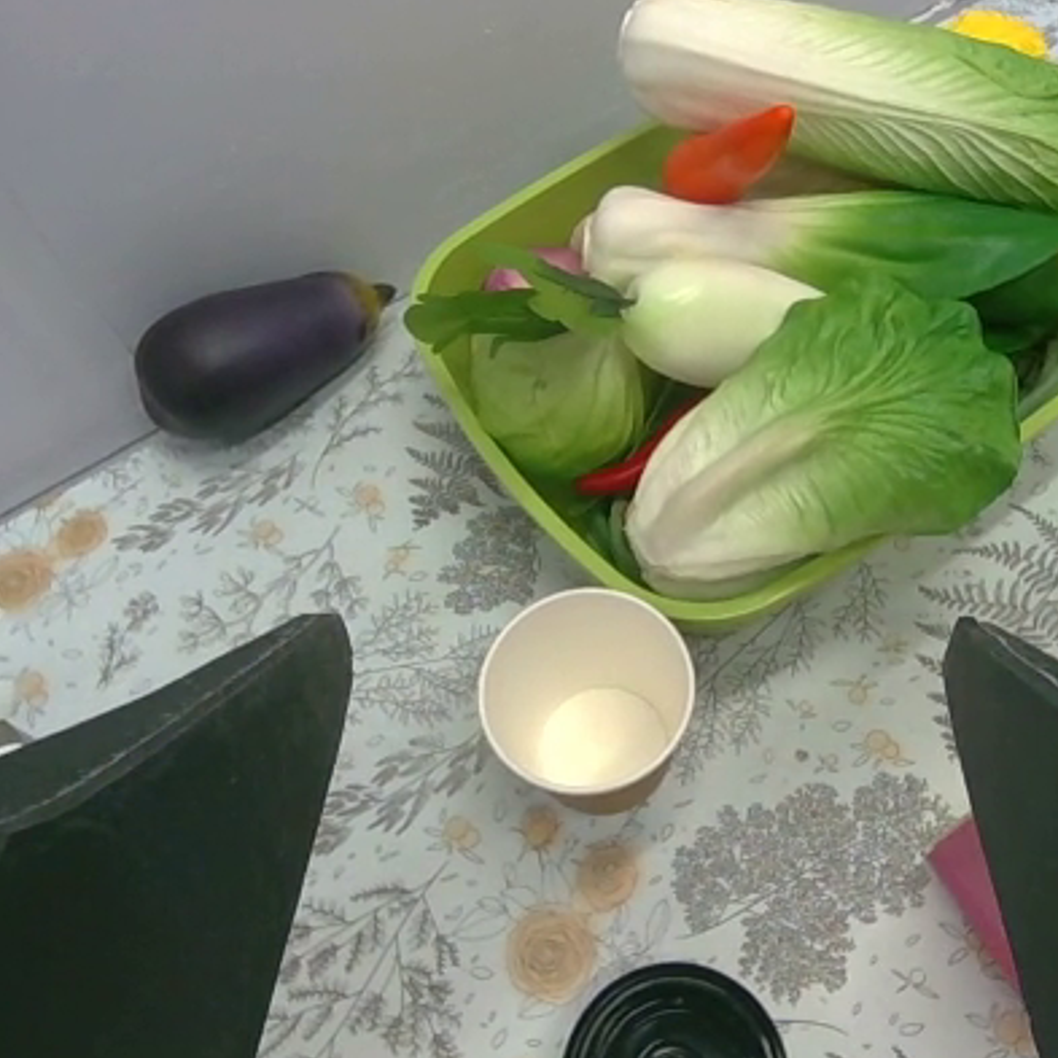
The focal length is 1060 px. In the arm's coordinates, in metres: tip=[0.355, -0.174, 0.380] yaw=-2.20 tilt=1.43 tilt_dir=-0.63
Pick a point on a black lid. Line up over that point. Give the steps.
Black lid: at (674, 1056)
Where the gripper would land: (680, 985)
Gap right in the image ≈ -0.003 m
Gap up in the image ≈ -0.025 m
Image right, in the arm's axes = (cos(yaw), sin(yaw)) = (cos(-2.20), sin(-2.20)) = (-0.589, -0.808)
Image up, in the arm's axes = (-sin(yaw), cos(yaw)) = (0.808, -0.589)
Move = gap right × image right + gap up × image up = -0.003 × (-0.589, -0.808) + (-0.025) × (0.808, -0.589) = (-0.018, 0.017) m
Goal = tip + move = (0.355, -0.174) + (-0.018, 0.017) = (0.337, -0.157) m
Distance to move = √((-0.018)² + 0.017²) = 0.025 m
Lined up to begin with (within 0.02 m)? 0.025 ≥ 0.02, so no
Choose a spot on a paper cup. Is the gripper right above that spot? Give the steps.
Paper cup: at (585, 674)
Where the gripper would land: (680, 985)
Gap right in the image ≈ -0.043 m
Gap up in the image ≈ 0.136 m
Image right, in the arm's axes = (cos(yaw), sin(yaw)) = (cos(-2.20), sin(-2.20)) = (-0.589, -0.808)
Image up, in the arm's axes = (-sin(yaw), cos(yaw)) = (0.808, -0.589)
Move = gap right × image right + gap up × image up = -0.043 × (-0.589, -0.808) + 0.136 × (0.808, -0.589) = (0.135, -0.045) m
Goal = tip + move = (0.355, -0.174) + (0.135, -0.045) = (0.490, -0.219) m
Distance to move = √(0.135² + (-0.045)²) = 0.142 m
Lined up (within 0.02 m)? 0.142 ≥ 0.02, so no
